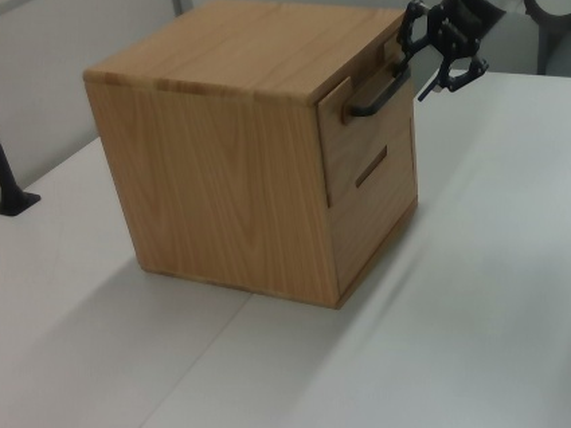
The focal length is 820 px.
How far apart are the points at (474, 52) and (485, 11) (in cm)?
7.1
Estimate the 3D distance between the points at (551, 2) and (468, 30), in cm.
18.2
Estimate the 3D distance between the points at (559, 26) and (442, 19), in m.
0.22
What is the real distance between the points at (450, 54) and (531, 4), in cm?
20.1
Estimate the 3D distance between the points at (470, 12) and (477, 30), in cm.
2.7
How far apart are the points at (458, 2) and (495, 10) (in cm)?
5.0
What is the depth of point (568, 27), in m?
0.92
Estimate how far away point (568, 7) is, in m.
0.90
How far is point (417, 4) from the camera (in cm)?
110.5
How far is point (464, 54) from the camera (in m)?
1.11
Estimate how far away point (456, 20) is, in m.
1.06
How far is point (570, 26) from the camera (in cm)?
92.2
